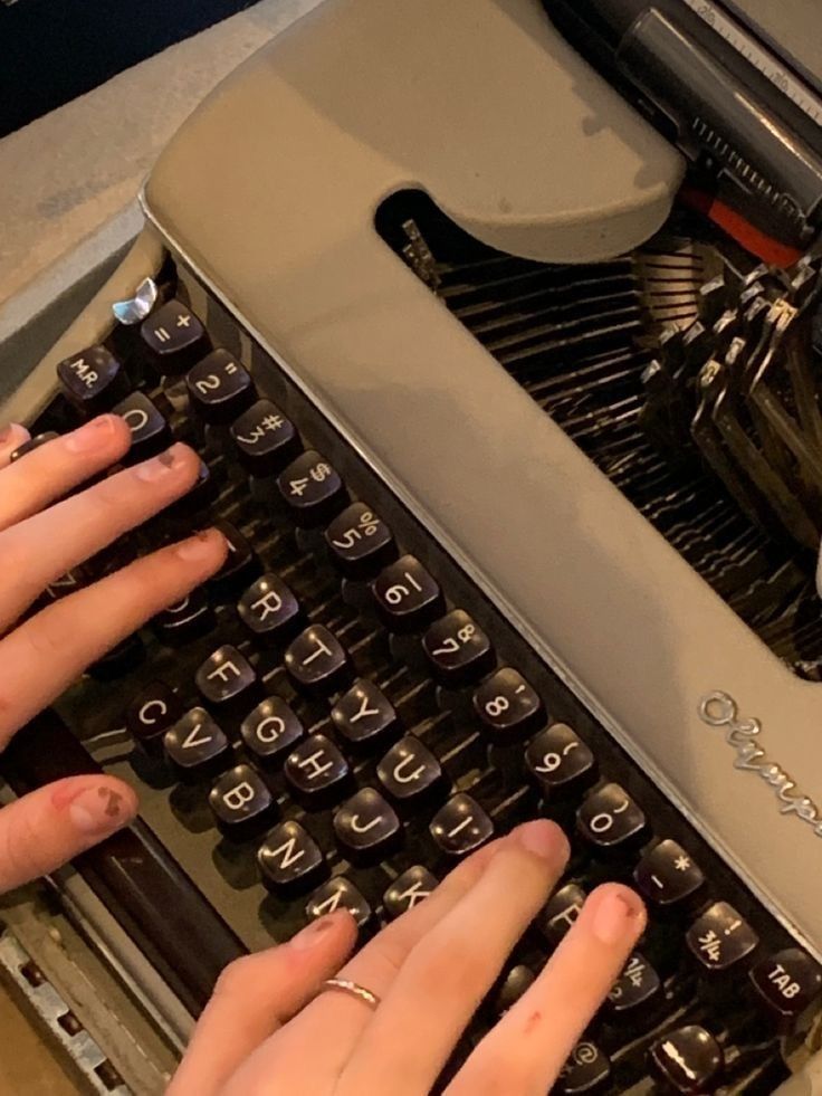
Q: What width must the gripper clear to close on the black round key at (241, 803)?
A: about 1.5 cm
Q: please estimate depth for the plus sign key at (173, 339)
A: about 52.7 cm
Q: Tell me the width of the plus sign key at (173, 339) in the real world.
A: about 1.6 cm
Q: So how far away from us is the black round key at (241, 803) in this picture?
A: about 50.4 cm
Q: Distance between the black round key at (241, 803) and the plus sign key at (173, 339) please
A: about 11.7 cm
